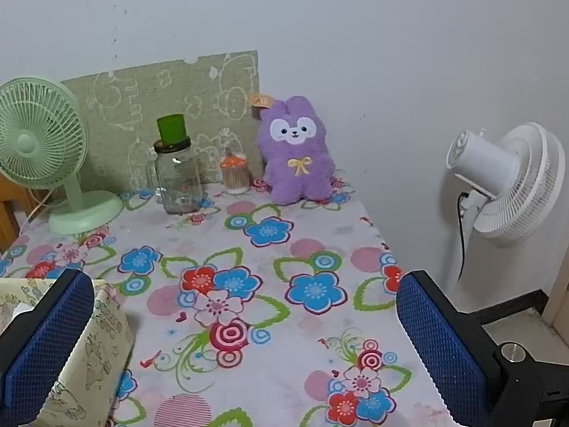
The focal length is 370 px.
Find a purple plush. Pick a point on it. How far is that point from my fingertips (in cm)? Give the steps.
Where the fingertips would meet: at (247, 269), depth ~ 12.9 cm
Purple plush: at (291, 135), depth ~ 69.7 cm
Forward = object depth - fingertip depth = 69.7 - 12.9 = 56.8 cm
Right of the fingertips ~ 9.0 cm
Down from the fingertips ~ -10.0 cm
Straight-line distance = sqrt(forward**2 + right**2 + down**2) = sqrt(56.8**2 + 9.0**2 + (-10.0)**2) = 58.4 cm
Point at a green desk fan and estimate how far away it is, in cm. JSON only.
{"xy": [33, 127], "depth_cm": 55.0}
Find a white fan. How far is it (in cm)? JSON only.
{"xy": [516, 175], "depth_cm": 61.4}
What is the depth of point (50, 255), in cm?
60.3
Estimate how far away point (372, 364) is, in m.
0.328
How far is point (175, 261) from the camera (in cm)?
55.6
